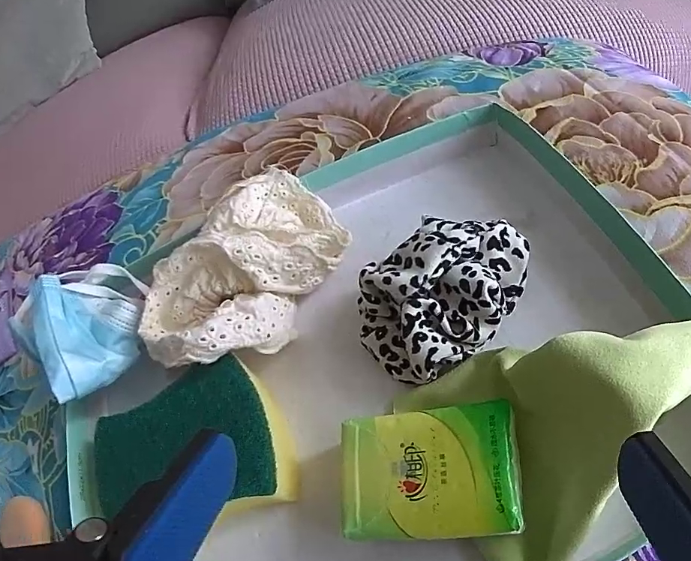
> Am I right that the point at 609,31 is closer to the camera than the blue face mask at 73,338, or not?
no
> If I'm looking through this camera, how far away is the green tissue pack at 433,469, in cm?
The depth is 14.4 cm.
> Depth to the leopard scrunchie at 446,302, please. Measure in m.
About 0.187 m from the camera.
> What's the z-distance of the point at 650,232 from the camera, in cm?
I'd estimate 19.2 cm.
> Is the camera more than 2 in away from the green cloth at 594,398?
yes
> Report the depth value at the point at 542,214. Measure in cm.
The camera is 22.6 cm from the point at 542,214.
